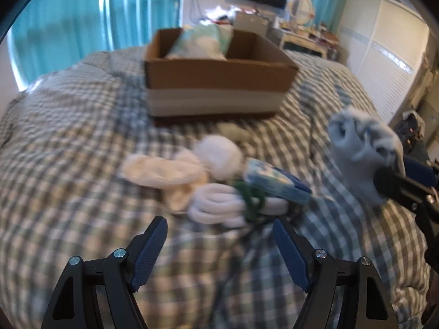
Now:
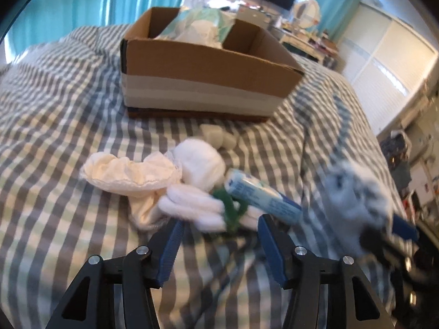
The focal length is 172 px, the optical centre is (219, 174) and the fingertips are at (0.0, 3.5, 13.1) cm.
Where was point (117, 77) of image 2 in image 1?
[139, 94]
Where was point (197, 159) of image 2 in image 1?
[217, 152]
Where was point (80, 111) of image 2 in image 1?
[111, 123]
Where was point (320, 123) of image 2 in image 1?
[323, 111]
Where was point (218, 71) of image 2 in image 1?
[225, 78]
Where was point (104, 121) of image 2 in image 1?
[133, 130]
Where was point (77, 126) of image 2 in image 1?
[111, 135]
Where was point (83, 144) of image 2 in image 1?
[118, 149]
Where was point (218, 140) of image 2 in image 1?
[234, 135]
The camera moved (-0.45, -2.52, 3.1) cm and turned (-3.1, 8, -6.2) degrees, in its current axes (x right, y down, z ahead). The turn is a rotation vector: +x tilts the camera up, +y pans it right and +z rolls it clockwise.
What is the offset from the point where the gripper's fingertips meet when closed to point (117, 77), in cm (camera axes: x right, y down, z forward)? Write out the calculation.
In image 1: (139, 94)
Lens distortion: too large to triangulate
Depth ~ 20.6 cm
Right of the camera ~ -16.4 cm
Down from the camera ~ -15.7 cm
From the fingertips = (right, down, depth) - fingertips = (-16.4, -15.7, 20.6) - (0.0, 3.5, 13.1) = (-16.4, -19.2, 7.5) cm
Between the fingers? no
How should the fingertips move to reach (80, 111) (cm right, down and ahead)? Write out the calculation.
In image 1: (111, 123)
Lens distortion: too large to triangulate
Depth ~ 14.3 cm
Right of the camera ~ -16.6 cm
Down from the camera ~ -7.6 cm
From the fingertips = (right, down, depth) - fingertips = (-16.6, -7.6, 14.3) - (0.0, 3.5, 13.1) = (-16.6, -11.1, 1.2) cm
Between the fingers? no
